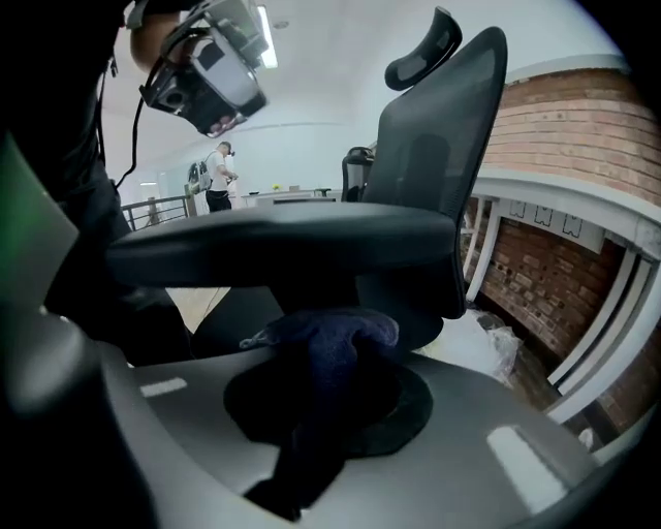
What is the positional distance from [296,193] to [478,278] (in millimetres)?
2419

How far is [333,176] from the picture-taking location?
286.3 centimetres

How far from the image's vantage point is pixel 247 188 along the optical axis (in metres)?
2.739

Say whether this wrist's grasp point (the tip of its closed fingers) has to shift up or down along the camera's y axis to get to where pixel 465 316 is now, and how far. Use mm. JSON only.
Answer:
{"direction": "down", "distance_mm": 237}

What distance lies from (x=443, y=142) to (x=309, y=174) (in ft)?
10.084

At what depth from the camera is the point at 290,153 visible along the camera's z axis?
259.0cm

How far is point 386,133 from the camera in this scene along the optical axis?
42.1 centimetres

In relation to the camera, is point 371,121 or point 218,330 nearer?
point 218,330

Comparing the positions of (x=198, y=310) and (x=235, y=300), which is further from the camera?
(x=198, y=310)

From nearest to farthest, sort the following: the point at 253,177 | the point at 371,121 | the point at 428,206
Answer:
the point at 428,206, the point at 371,121, the point at 253,177

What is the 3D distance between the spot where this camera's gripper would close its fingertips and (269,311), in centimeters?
20.9

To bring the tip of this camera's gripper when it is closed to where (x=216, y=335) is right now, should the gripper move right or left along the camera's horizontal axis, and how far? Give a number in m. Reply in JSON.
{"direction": "left", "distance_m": 0.195}

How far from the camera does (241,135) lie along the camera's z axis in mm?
2301

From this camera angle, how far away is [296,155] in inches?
103.09

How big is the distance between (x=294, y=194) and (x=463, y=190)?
2.427 metres

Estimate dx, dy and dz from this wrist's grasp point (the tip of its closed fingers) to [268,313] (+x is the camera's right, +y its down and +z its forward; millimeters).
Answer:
(-116, 42, 166)

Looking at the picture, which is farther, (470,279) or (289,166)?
(289,166)

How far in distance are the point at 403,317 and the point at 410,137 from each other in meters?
0.422

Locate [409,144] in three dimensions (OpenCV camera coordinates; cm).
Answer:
(19.0, -29.8, 31.2)

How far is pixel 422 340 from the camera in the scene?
0.723 ft

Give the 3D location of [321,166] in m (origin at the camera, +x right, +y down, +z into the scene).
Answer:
(-0.231, -1.882, 2.763)

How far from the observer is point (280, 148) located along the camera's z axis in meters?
2.520

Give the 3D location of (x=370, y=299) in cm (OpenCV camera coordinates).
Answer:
(7.3, 7.2, 30.2)

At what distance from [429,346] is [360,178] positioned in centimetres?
139.9

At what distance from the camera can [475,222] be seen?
812mm

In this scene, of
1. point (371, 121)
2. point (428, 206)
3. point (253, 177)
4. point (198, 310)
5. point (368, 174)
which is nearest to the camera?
point (428, 206)

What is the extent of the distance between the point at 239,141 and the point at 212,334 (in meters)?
3.702
